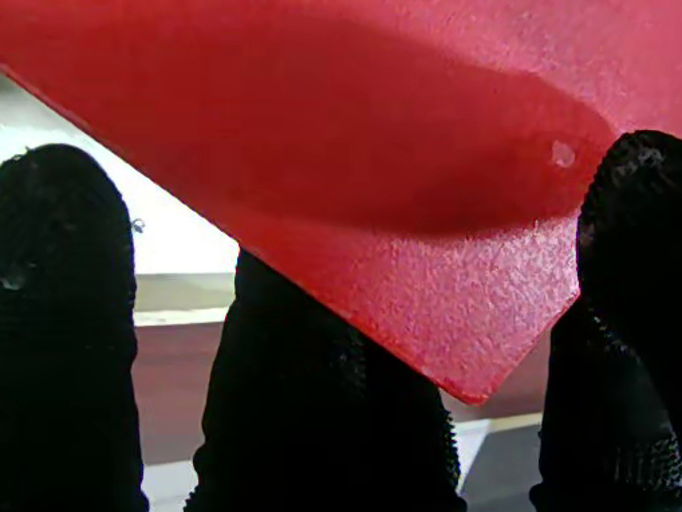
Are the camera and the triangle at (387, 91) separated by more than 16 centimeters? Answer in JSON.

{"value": false}

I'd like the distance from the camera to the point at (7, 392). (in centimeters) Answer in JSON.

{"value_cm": 9.0}

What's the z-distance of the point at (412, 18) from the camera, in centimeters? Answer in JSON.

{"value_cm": 9.5}

